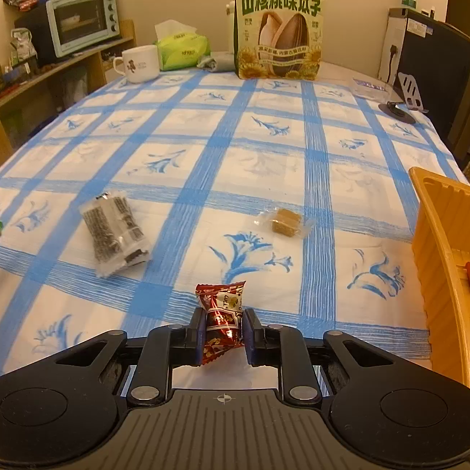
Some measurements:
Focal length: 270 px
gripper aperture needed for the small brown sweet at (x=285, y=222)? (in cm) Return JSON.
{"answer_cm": 2.3}

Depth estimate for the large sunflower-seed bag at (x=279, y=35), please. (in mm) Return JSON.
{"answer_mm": 422}

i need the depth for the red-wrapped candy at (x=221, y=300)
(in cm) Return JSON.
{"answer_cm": 14.4}

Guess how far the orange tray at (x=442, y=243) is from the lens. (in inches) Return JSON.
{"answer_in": 5.3}

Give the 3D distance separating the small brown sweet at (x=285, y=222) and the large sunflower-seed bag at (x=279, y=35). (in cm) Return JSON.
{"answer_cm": 47.3}

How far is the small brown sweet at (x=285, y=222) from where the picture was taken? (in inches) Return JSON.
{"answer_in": 8.7}

